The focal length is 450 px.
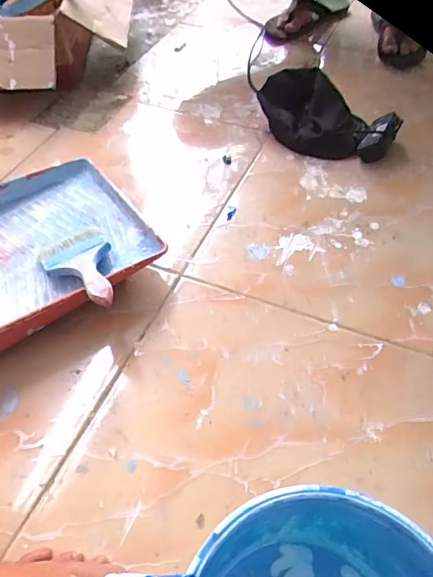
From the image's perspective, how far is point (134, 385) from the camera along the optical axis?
22.29 inches

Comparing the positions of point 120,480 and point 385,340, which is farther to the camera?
point 385,340

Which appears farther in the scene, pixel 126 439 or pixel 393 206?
pixel 393 206

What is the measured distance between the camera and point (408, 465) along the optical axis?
1.640ft

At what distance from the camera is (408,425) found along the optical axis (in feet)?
1.72

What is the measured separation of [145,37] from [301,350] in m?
0.99

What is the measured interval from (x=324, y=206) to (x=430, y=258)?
0.19m

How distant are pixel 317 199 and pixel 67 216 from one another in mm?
411

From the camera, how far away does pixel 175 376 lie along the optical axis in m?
0.57

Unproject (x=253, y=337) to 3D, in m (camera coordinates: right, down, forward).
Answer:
(0.049, 0.066, 0.603)

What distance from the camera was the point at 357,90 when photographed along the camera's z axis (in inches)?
39.46

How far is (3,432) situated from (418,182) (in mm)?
736

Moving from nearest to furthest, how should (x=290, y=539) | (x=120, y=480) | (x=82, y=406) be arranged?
(x=290, y=539) → (x=120, y=480) → (x=82, y=406)

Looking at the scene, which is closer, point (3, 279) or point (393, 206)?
point (3, 279)

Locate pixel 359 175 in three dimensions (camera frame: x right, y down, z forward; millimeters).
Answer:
(256, -202, 810)

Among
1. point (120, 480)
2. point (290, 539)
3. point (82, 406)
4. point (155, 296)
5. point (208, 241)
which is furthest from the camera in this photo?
point (208, 241)

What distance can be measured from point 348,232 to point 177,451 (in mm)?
426

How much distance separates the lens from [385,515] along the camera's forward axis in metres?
0.29

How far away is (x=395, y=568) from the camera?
1.121 feet

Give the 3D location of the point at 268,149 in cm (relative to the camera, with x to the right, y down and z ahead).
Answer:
(9.9, -26.4, 85.9)

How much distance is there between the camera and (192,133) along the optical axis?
0.91m

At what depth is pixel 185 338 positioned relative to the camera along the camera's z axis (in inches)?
23.83

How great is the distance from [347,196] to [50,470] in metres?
0.61
